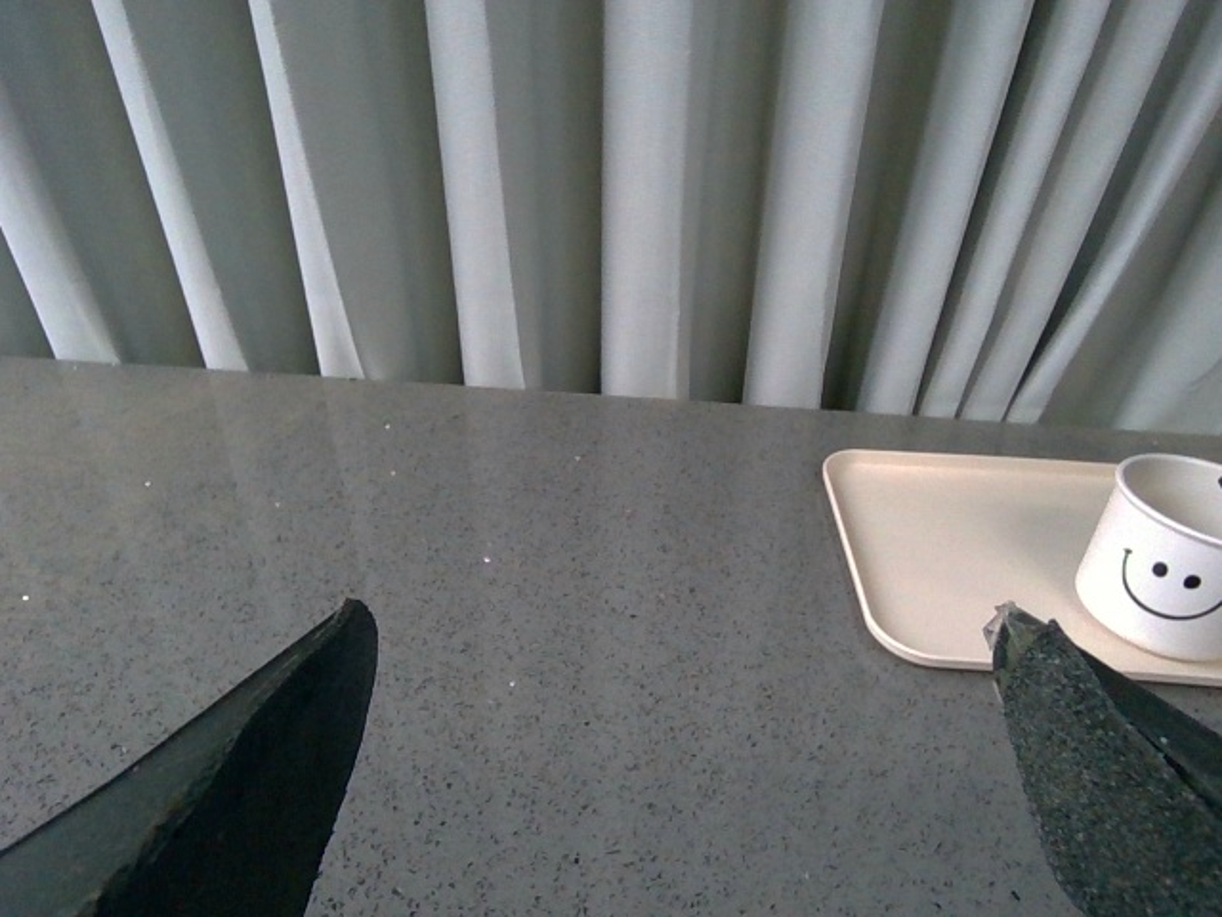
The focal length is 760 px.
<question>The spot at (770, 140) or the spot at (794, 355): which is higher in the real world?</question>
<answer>The spot at (770, 140).</answer>
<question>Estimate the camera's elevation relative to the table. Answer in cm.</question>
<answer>30.5 cm.</answer>
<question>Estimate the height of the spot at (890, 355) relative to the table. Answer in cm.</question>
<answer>5.6 cm.</answer>
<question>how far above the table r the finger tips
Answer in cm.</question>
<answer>23.4 cm.</answer>
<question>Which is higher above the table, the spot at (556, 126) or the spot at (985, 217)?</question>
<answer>The spot at (556, 126).</answer>
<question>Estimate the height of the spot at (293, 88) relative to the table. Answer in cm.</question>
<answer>25.3 cm.</answer>
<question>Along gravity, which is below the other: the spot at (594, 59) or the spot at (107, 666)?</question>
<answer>The spot at (107, 666).</answer>
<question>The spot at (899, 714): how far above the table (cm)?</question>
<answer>0.0 cm.</answer>
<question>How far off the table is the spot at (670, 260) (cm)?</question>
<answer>13.0 cm.</answer>
